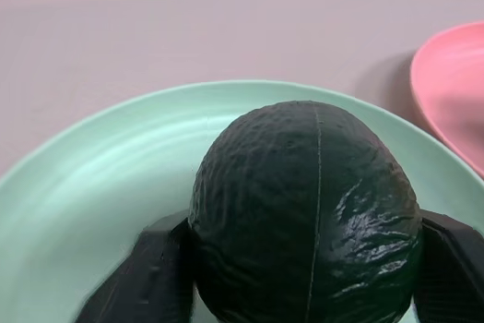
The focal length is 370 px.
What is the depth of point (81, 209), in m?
0.16
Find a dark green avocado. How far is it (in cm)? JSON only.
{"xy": [306, 222], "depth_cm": 6.9}
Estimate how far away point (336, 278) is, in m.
0.07
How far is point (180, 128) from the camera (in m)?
0.19
